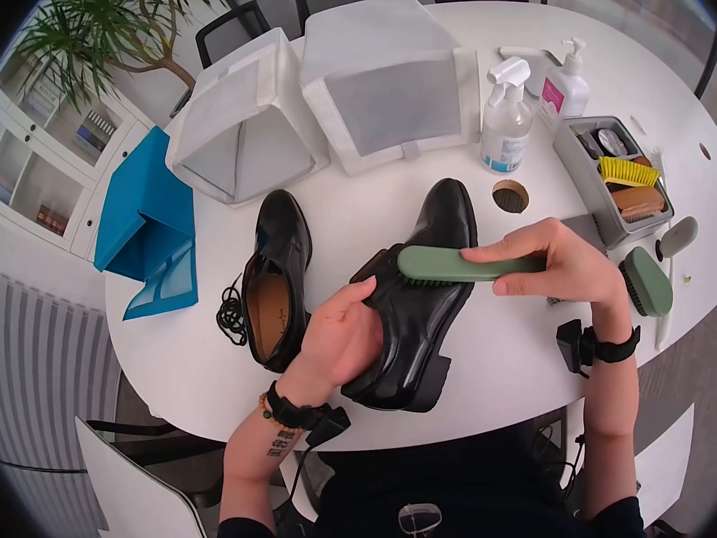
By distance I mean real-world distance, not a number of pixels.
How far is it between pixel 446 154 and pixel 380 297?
280 mm

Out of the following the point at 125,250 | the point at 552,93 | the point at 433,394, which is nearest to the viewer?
the point at 433,394

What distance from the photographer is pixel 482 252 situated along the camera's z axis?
235mm

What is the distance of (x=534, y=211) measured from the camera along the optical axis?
1.132ft

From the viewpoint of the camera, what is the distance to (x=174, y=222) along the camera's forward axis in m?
0.476

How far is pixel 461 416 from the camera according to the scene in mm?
299

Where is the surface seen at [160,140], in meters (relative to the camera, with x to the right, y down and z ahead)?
(-0.473, -0.299, 0.474)

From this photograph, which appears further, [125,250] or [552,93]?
[125,250]

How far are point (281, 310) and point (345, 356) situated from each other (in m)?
0.141

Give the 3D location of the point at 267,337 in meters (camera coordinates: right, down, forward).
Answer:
(-0.126, 0.095, 0.360)

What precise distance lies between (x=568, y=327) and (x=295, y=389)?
0.311 metres

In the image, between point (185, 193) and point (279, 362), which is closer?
point (279, 362)

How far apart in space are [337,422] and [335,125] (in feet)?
1.242

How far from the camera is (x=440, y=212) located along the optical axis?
319mm

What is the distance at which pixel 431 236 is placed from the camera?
31.7cm

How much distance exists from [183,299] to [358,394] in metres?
0.412

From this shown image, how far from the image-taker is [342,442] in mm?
333

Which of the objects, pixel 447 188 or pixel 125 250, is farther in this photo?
pixel 125 250

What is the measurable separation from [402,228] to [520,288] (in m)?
0.210

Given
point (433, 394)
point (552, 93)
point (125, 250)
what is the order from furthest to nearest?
point (125, 250) → point (552, 93) → point (433, 394)

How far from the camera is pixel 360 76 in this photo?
276 mm

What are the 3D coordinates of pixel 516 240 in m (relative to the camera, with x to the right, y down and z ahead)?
(0.144, -0.026, 0.220)

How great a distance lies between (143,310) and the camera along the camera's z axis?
0.456m
